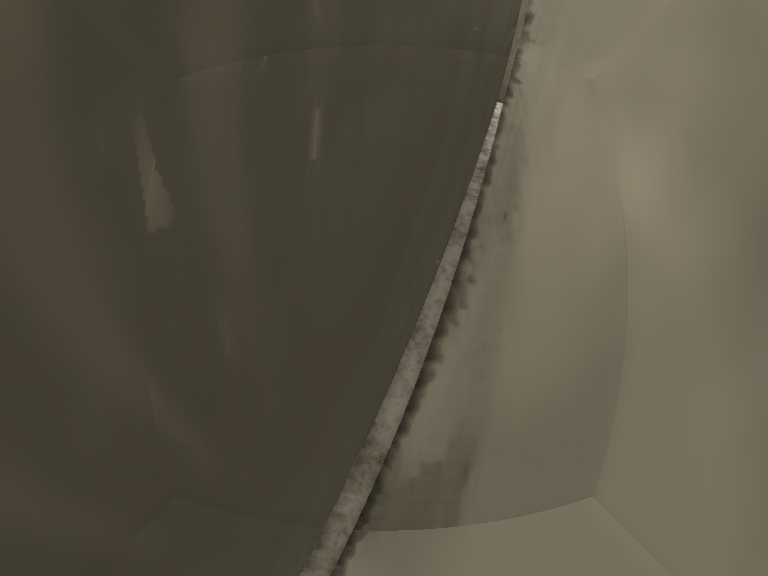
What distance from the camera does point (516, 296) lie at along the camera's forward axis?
0.176 meters

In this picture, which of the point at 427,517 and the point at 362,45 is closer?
the point at 362,45

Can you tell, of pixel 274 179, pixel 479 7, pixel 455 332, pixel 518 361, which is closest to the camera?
pixel 274 179

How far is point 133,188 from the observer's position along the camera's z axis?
0.133 feet

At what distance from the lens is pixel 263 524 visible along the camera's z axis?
0.178 metres

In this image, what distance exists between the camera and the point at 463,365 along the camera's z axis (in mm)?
276

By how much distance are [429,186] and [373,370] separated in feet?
0.972

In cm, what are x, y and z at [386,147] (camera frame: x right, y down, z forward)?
(0.1, -8.0, 16.4)

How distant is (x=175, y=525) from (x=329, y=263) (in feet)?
0.450

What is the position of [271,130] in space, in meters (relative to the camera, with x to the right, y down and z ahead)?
(-0.030, -0.042, 0.071)

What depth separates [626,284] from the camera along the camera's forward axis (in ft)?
0.201

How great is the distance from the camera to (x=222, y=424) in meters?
0.096

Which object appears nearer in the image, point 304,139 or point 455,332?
point 304,139

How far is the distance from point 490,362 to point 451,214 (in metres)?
1.030

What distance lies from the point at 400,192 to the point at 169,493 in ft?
0.773

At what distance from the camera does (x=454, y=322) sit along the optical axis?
0.557 metres

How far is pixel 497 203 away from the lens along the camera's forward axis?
1.628 ft

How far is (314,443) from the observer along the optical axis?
0.840 ft

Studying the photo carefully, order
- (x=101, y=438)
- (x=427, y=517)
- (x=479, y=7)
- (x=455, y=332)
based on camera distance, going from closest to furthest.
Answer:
(x=101, y=438) < (x=427, y=517) < (x=479, y=7) < (x=455, y=332)

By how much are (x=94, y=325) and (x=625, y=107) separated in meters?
0.163

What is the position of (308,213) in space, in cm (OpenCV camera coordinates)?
(-2.8, -2.8, 11.0)

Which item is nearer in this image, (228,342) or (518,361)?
(228,342)

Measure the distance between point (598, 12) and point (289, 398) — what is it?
0.973 feet
